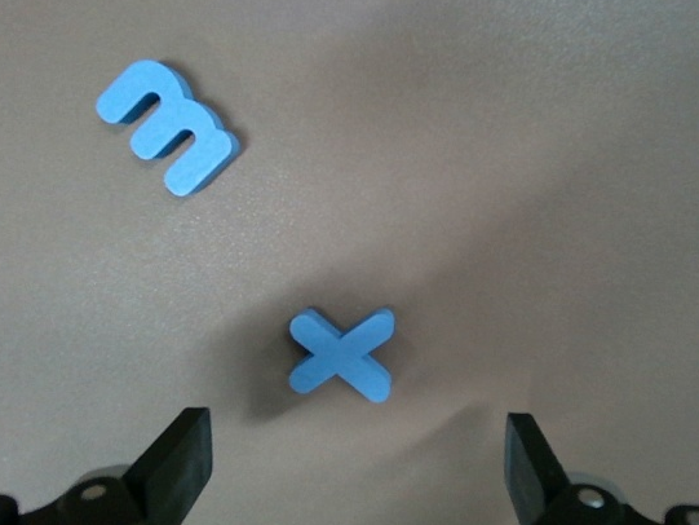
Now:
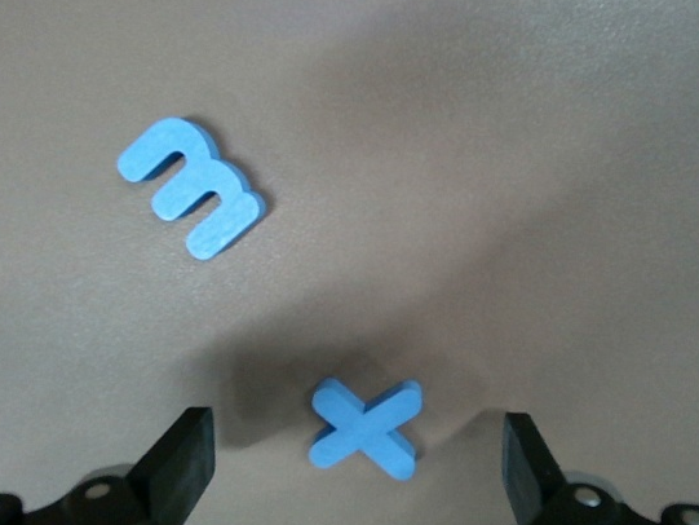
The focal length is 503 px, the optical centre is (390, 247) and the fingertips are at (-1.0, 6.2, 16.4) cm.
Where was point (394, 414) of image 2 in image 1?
[368, 338]
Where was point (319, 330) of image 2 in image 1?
[296, 263]
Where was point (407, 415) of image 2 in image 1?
[380, 339]
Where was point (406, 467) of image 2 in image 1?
[381, 390]
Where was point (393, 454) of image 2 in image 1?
[369, 378]
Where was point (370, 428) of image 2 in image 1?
[345, 353]
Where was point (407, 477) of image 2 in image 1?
[383, 400]
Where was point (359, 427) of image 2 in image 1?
[336, 352]
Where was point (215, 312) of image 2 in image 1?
[196, 249]
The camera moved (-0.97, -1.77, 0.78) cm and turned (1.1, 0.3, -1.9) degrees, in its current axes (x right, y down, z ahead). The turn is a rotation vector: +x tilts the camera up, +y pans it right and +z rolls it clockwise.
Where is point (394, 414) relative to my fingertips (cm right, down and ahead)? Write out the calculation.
Match in image 1: (368, 338)
Lens distortion: small
With the camera's turn undone = (368, 338) rotated by (-1.1, -0.3, 1.9) degrees = (362, 347)
Shift in y = 347 − 414 = -67 px
Pixels from centre = 347 − 247 = 100 px
Depth = (focal length × move down − pixels from centre × move ahead) / shift = (503 × (-1.77) − 100 × 0.78) / (-67) = (-890.31 − 78) / (-67) = -968.31 / (-67) = 14.5 cm
Right of the camera = (x − centre x) × depth / focal length = (394 − 390) × 14.5 / 503 = 0.1 cm
Down from the camera = (y − centre y) × depth / focal length = (414 − 247) × 14.5 / 503 = 4.8 cm
Offset = (right, down, depth) − fingertips = (0.1, 4.8, 14.5) − (-1.0, 6.2, 16.4) = (1.1, -1.4, -1.9) cm
Between the fingers? maybe
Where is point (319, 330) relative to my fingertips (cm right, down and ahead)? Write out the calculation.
Match in image 1: (296, 263)
Lens distortion: small
With the camera's turn undone = (296, 263) rotated by (-1.1, -0.3, 1.9) degrees = (293, 270)
Shift in y = 270 − 330 = -60 px
Pixels from centre = 270 − 247 = 23 px
Depth = (focal length × move down − pixels from centre × move ahead) / shift = (503 × (-1.77) − 23 × 0.78) / (-60) = (-890.31 − 17.94) / (-60) = -908.25 / (-60) = 15.1 cm
Right of the camera = (x − centre x) × depth / focal length = (319 − 390) × 15.1 / 503 = -2.1 cm
Down from the camera = (y − centre y) × depth / focal length = (330 − 247) × 15.1 / 503 = 2.5 cm
Offset = (right, down, depth) − fingertips = (-2.1, 2.5, 15.1) − (-1.0, 6.2, 16.4) = (-1.1, -3.7, -1.3) cm
Between the fingers? no
